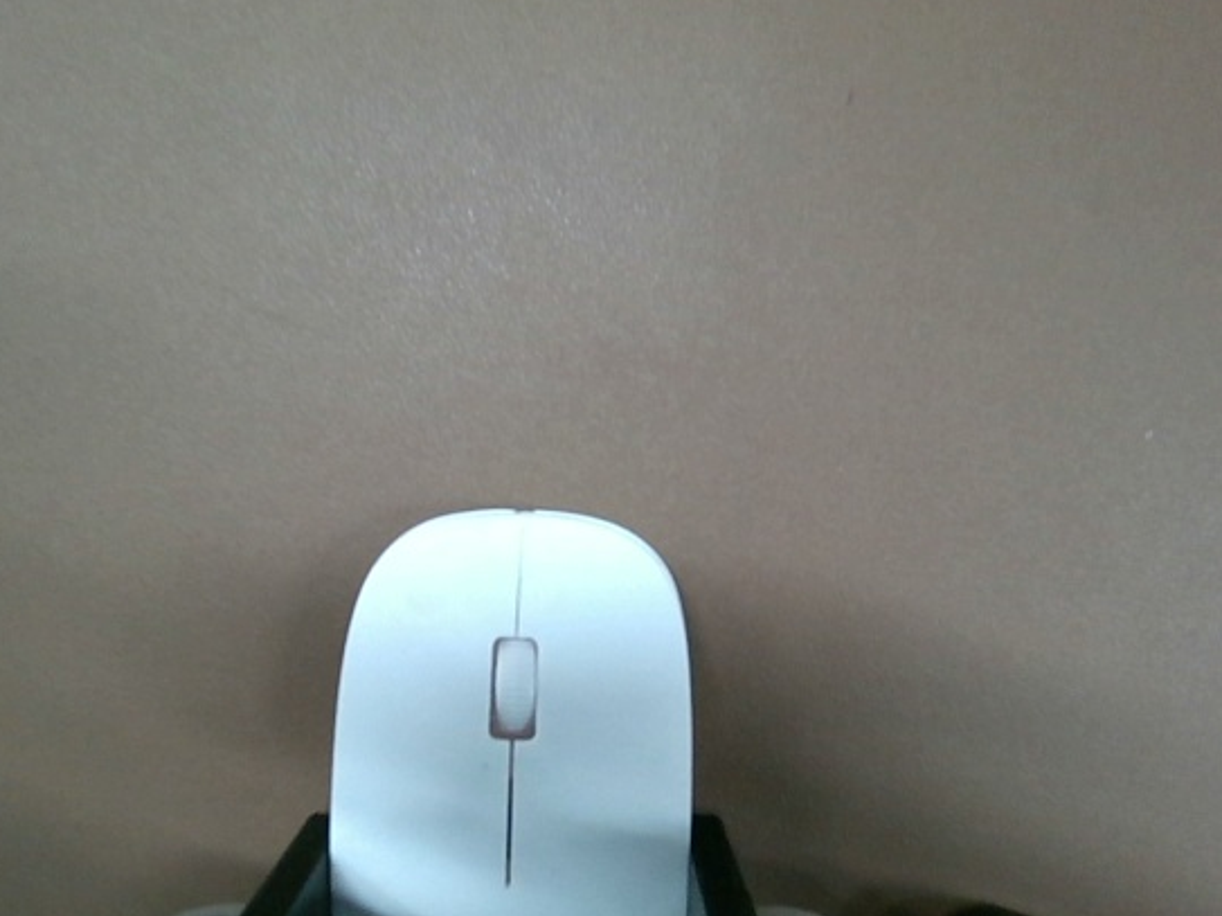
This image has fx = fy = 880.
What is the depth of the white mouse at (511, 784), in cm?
14.4
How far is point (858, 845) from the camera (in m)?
0.161
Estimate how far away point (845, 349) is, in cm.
15.3
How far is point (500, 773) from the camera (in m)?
0.141
